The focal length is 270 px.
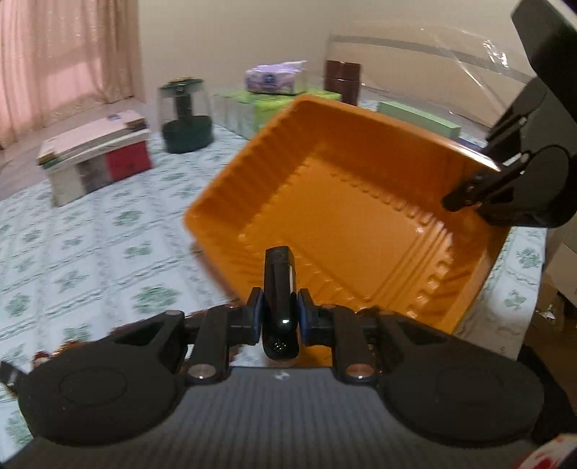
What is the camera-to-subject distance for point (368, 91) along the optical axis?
1312 millimetres

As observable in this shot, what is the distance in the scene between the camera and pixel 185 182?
41.6 cm

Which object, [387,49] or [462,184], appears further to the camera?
[387,49]

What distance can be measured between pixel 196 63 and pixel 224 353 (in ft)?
4.734

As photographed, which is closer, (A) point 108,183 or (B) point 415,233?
(B) point 415,233

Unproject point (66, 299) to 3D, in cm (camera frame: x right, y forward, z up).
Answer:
(-24.3, 22.4, -8.0)

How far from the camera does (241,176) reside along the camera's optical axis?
29.2cm

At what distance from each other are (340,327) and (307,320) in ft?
0.054

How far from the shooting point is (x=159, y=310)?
229mm

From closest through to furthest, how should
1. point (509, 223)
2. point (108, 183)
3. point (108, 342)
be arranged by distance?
point (108, 342)
point (509, 223)
point (108, 183)

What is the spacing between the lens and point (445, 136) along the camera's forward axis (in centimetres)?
44.6

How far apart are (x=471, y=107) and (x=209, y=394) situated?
143.6cm

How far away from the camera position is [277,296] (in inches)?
5.10

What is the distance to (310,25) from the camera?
1349mm

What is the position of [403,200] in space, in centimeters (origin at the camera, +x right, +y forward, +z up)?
(12.1, 24.8, 2.9)

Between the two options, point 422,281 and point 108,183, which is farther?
point 108,183

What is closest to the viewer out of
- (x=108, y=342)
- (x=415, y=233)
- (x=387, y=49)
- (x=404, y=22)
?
(x=108, y=342)

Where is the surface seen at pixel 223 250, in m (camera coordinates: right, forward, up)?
(-0.054, 0.245, -0.021)

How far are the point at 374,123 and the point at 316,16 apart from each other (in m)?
1.675

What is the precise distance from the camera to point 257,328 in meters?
0.096

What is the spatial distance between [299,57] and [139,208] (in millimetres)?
1544

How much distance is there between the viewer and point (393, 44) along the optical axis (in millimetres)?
1168

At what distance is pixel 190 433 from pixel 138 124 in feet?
1.715
